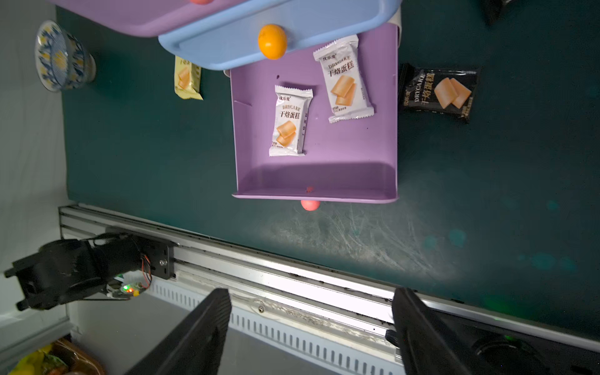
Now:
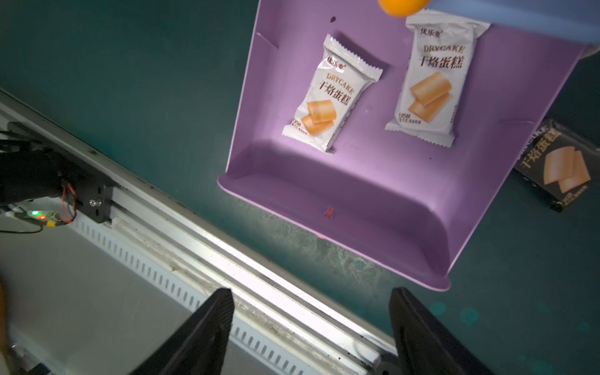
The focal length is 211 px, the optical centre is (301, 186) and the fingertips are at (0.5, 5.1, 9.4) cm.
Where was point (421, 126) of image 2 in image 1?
[347, 110]
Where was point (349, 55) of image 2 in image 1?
[290, 90]
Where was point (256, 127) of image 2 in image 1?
[252, 158]
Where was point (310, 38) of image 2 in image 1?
[269, 94]
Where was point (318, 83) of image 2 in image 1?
[279, 114]
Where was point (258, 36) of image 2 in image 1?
[236, 102]
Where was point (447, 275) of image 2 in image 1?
[396, 194]
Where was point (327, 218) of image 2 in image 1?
[309, 193]
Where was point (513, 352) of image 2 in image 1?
[510, 255]
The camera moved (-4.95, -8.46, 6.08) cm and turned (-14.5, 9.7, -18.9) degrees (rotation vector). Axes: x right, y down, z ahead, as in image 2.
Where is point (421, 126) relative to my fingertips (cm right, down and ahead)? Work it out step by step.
In image 1: (347, 110)
Lens distortion: small
With the camera's turn undone = (347, 110) rotated by (14.5, -9.7, 18.9) degrees = (348, 63)
Parallax in x = 348 - 421 = -73 px
Pixels from centre = 348 - 301 = 47 px
Depth = (focal length × move right - pixels from centre × move ahead) / parallax = (211 × (-4.95) - 47 × 6.08) / (-73) = (-1044.45 - 285.76) / (-73) = -1330.21 / (-73) = 18.2 cm
Right of the camera ≈ 10.4 cm
Down from the camera ≈ -4.8 cm
Offset = (right, down, depth) - fingertips = (10.4, -4.8, 18.2) - (0.5, 5.1, 9.4) = (9.9, -9.9, 8.8) cm
Would closing now pinch that exact spot? no
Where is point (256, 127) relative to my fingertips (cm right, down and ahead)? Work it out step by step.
In image 1: (252, 158)
Lens distortion: small
With the camera's turn undone = (252, 158) rotated by (14.5, -9.7, 18.9) degrees = (230, 75)
Parallax in y = 75 - 127 = -52 px
Pixels from centre = 75 - 186 = -111 px
Depth = (focal length × move down - pixels from centre × move ahead) / parallax = (211 × (-8.46) - (-111) × 6.08) / (-52) = (-1785.06 - (-674.88)) / (-52) = -1110.18 / (-52) = 21.3 cm
Right of the camera ≈ -4.6 cm
Down from the camera ≈ -5.5 cm
Offset = (right, down, depth) - fingertips = (-4.6, -5.5, 21.3) - (0.5, 5.1, 9.4) = (-5.1, -10.6, 11.9) cm
Would closing now pinch that exact spot? no
